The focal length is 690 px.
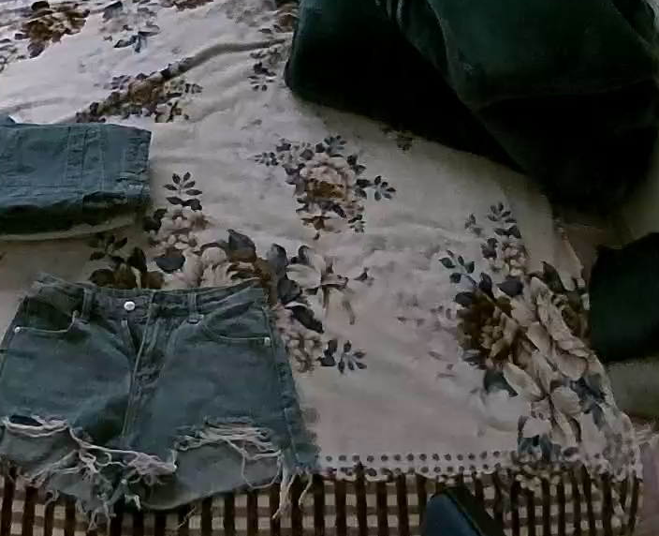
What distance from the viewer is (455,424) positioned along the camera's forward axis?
844 millimetres

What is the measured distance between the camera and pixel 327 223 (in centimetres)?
98.1

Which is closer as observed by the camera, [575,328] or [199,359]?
[199,359]

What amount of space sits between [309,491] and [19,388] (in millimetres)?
427

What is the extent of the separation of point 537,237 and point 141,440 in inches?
32.01

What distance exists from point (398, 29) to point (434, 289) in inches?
19.55

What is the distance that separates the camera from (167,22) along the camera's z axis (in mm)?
1205

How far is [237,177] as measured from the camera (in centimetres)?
99.4

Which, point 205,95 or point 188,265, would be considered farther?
point 205,95

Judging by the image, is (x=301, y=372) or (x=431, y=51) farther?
(x=431, y=51)

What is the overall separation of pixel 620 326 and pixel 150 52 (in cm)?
108.0

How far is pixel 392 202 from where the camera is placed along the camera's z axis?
3.409 feet

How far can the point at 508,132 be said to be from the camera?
1.08 meters

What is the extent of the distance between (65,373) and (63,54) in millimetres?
739

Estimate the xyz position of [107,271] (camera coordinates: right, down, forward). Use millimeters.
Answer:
(-336, 2, 843)

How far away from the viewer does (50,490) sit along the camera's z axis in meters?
0.65

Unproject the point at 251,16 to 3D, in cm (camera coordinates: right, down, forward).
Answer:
(-15.3, -58.6, 126.4)

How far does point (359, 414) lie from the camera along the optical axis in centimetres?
81.3

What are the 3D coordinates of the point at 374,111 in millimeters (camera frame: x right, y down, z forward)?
(99, -307, 1135)

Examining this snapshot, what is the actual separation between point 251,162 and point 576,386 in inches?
27.21

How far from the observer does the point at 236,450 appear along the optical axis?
29.17 inches
